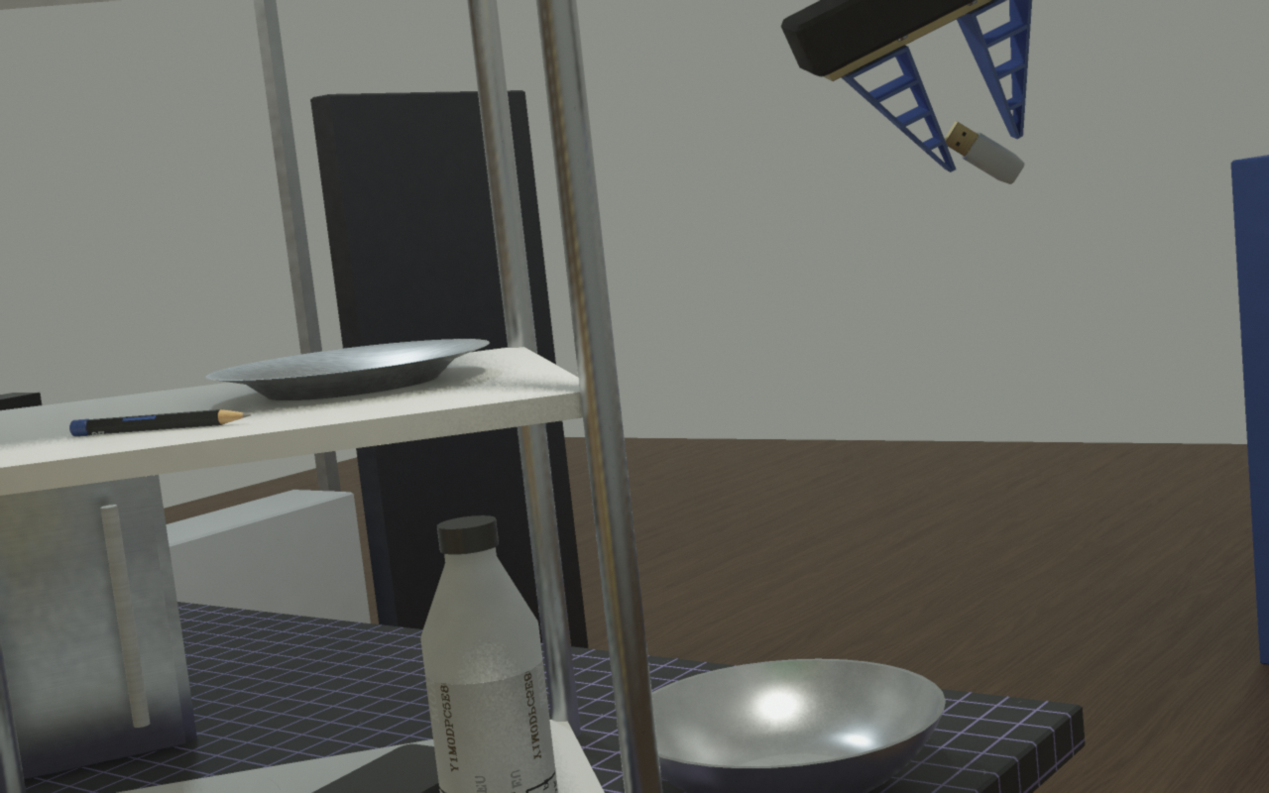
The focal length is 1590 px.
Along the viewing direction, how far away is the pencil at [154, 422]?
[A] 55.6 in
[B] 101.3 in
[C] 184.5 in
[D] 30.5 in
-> D
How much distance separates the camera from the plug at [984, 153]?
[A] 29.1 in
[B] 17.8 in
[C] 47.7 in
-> A
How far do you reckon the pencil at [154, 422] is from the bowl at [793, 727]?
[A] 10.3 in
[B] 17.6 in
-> B
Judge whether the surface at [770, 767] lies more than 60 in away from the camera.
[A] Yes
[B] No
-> B
